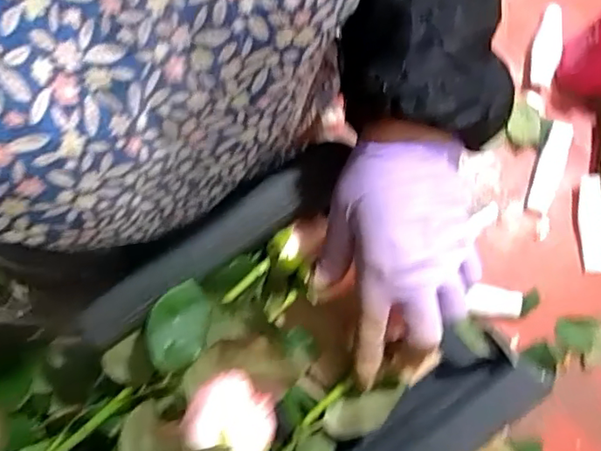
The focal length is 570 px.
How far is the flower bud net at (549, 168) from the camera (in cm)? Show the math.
Opposite edges: (564, 121), (535, 215)
Actual span: about 9.9 cm
Apparent span = sqrt((564 - 535)^2 + (215 - 121)^2) = 98 px
Distance = focal length * actual span / apparent span = 570 * 9.9 / 98 = 57.6 cm
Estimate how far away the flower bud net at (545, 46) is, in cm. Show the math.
Opposite edges: (558, 4), (536, 89)
Actual span: about 9.0 cm
Apparent span = sqrt((558 - 536)^2 + (89 - 4)^2) = 88 px
Distance = focal length * actual span / apparent span = 570 * 9.0 / 88 = 58.3 cm
